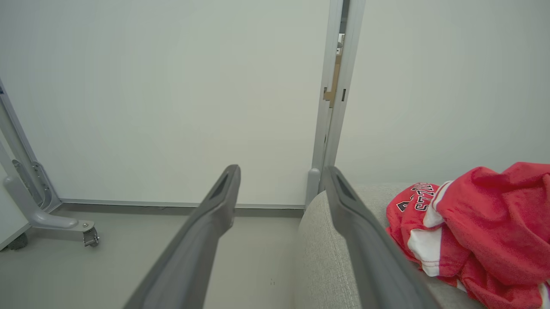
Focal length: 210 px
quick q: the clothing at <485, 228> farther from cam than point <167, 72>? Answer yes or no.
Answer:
No.
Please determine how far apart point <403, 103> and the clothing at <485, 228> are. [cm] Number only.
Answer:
50.0
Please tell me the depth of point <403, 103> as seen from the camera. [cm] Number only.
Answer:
61.6
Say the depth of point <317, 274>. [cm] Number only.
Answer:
31.4
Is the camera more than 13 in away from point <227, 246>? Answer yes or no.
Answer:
Yes.
